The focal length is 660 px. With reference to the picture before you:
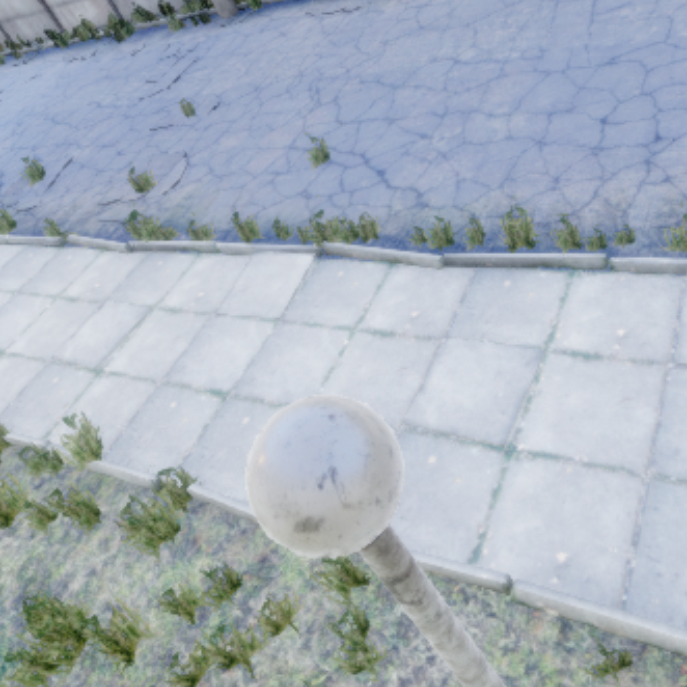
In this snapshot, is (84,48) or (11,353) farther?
(84,48)

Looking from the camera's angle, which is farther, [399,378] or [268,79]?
[268,79]

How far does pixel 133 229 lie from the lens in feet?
31.0

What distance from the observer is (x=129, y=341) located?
8202 millimetres

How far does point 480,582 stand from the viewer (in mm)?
4473

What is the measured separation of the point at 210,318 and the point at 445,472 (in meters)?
3.74

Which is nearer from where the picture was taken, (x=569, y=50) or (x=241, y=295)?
(x=241, y=295)

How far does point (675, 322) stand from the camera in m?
5.26

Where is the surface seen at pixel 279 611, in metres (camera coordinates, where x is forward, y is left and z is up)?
(4.85, 0.41, -1.82)

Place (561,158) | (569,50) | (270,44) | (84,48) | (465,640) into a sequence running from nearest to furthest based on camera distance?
(465,640), (561,158), (569,50), (270,44), (84,48)

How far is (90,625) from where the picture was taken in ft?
18.6

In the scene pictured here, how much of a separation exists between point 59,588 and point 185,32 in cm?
1502

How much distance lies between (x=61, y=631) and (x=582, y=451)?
423 centimetres

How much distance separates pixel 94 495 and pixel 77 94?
13066 millimetres

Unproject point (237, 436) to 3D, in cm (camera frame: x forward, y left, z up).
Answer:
(642, 95, -83)

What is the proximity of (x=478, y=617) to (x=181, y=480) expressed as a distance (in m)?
2.80

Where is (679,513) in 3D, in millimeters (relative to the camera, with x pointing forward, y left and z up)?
(4300, -2229, -1110)

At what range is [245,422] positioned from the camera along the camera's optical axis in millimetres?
6503

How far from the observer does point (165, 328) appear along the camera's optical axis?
8.09 metres

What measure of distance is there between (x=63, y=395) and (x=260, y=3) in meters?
12.3

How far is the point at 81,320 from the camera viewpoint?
8955 mm

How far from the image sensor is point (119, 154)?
41.4ft

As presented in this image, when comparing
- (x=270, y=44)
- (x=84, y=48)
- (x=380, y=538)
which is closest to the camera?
(x=380, y=538)
